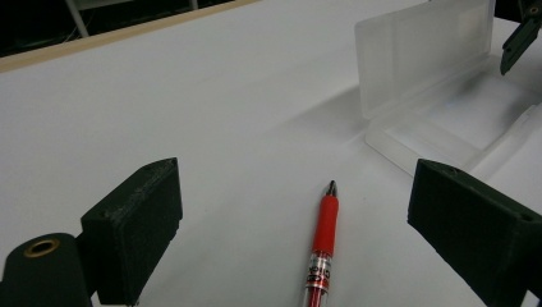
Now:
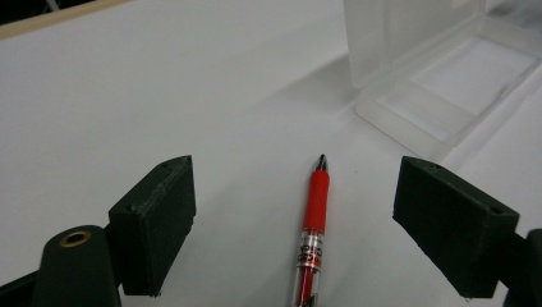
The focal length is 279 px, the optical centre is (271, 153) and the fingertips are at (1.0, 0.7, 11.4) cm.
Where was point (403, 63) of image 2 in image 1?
[411, 96]
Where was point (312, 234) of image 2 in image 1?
[321, 256]
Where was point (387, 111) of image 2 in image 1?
[396, 142]
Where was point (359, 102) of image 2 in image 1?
[369, 132]
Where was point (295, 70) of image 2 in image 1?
[307, 100]
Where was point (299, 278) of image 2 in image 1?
[308, 298]
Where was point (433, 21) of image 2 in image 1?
[441, 58]
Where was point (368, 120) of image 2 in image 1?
[377, 150]
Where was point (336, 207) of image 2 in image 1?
[345, 233]
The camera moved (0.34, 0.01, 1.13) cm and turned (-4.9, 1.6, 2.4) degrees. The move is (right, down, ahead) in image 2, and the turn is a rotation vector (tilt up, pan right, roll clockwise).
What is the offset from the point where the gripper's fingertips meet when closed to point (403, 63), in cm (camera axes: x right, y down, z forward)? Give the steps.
Match in image 1: (411, 96)
Lens distortion: small
Without the rotation = (411, 96) rotated by (4.9, -1.6, -2.4) degrees = (401, 66)
Parallax in y = 66 - 63 = 3 px, too small to triangulate
Depth by eye: about 24.8 cm
Right of the camera: about 11.9 cm
Down from the camera: about -8.1 cm
Offset = (right, down, depth) - fingertips = (11.9, -8.1, 24.8) - (1.0, 0.7, 11.4) = (10.9, -8.8, 13.4) cm
Is that point where the fingertips would close? no
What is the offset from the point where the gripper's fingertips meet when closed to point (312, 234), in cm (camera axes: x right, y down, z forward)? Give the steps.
Match in image 1: (321, 256)
Lens distortion: small
Without the rotation = (321, 256) rotated by (4.9, -1.6, -2.4) degrees = (315, 227)
Parallax in y = 227 - 234 = -7 px, too small to triangulate
Depth by eye: about 14.7 cm
Right of the camera = (x - centre x) * depth / focal length = (312 - 271) * 14.7 / 279 = 2.2 cm
Down from the camera = (y - centre y) * depth / focal length = (234 - 153) * 14.7 / 279 = 4.3 cm
Offset = (right, down, depth) - fingertips = (2.2, 4.3, 14.7) - (1.0, 0.7, 11.4) = (1.2, 3.6, 3.3) cm
Is that point where the fingertips would close? no
